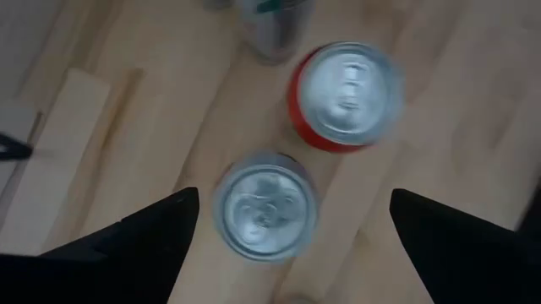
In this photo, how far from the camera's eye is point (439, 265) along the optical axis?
0.08 meters

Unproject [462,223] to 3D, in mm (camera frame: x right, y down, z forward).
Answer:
(52, 19, 75)

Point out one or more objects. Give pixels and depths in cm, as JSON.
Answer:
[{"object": "red can", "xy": [347, 93], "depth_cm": 14.9}, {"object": "silver can", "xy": [264, 210], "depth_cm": 14.9}]

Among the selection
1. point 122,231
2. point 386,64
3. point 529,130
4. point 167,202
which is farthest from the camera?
point 529,130

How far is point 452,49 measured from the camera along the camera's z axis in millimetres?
270

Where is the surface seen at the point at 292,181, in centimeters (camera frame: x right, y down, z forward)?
(1.1, 1.4, 15.1)

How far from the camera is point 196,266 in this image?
0.27 meters

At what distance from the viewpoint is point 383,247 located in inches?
11.00

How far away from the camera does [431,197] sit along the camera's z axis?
278mm

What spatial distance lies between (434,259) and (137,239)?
0.09 meters

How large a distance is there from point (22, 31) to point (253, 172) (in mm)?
275

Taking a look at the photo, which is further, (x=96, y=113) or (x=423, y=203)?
(x=96, y=113)

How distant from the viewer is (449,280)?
7.7cm

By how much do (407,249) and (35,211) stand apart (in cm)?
32.4

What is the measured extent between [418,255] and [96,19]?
31.5 cm

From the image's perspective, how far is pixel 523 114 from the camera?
0.28 metres

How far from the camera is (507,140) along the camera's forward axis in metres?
0.28

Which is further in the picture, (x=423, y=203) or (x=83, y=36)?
(x=83, y=36)
